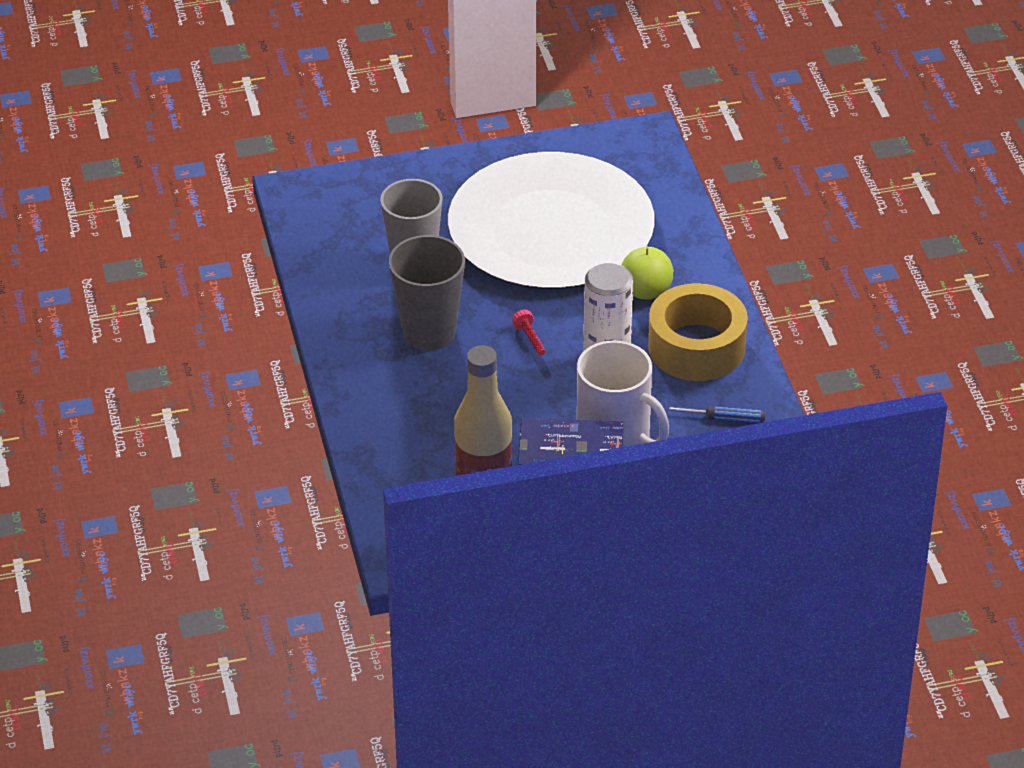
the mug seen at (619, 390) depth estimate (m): 3.3
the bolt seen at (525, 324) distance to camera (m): 3.5
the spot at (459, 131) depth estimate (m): 4.9
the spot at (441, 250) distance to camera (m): 3.5
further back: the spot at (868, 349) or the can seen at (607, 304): spot at (868, 349)
